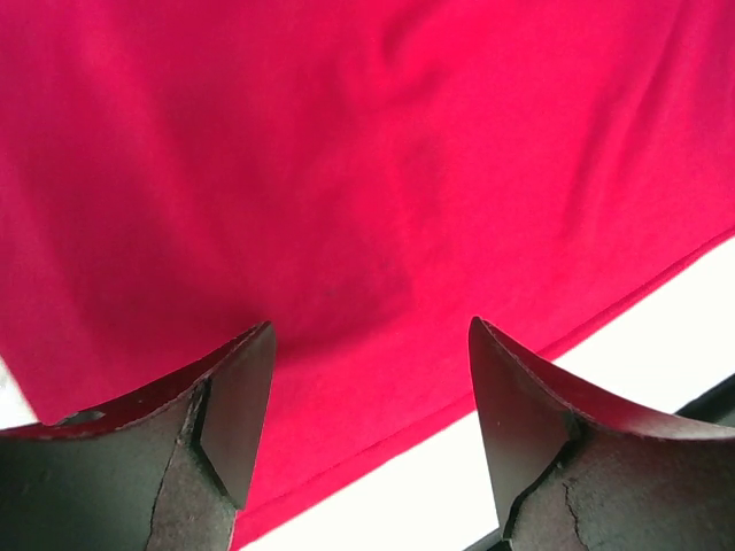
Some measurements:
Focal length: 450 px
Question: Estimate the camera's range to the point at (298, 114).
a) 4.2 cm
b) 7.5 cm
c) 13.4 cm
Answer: c

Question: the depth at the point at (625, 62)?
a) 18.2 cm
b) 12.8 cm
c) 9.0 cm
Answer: a

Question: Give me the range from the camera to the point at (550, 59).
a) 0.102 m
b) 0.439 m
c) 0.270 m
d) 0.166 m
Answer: d

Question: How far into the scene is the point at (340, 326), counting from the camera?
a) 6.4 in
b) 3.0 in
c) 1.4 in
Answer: a

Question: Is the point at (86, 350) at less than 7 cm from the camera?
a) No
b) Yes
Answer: a

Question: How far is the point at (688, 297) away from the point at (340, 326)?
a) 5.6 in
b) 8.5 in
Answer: b

